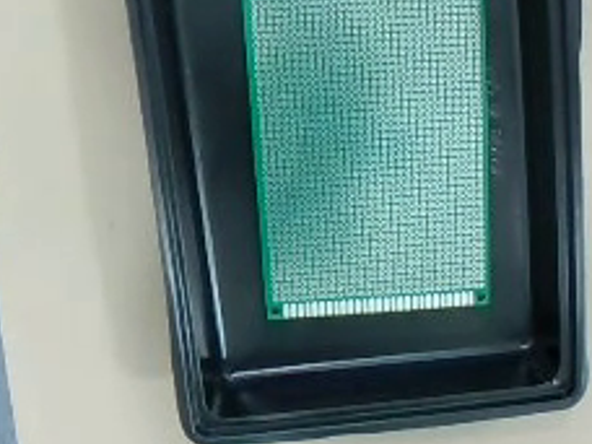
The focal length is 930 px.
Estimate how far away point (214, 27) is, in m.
0.300
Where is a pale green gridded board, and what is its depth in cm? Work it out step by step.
Position in the image: (367, 58)
Edge pixels: (256, 147), (487, 134)
Size in pixels = sqrt((487 - 256)^2 + (147 - 134)^2) = 231 px
Real size: about 7.9 cm
Distance = focal length * real size / size in pixels = 930 * 7.9 / 231 = 31.8 cm
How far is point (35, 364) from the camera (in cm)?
34.2
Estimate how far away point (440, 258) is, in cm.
32.3
